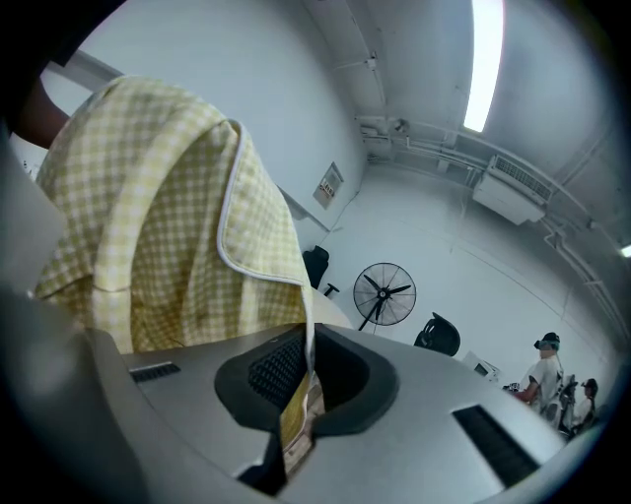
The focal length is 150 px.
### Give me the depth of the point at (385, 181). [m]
2.317 m

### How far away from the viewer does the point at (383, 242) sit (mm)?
2169 mm

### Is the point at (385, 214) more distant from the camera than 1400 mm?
Yes

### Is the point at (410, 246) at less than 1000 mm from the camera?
No

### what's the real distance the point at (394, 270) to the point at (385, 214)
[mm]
975 mm

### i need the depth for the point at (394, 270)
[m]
1.743 m

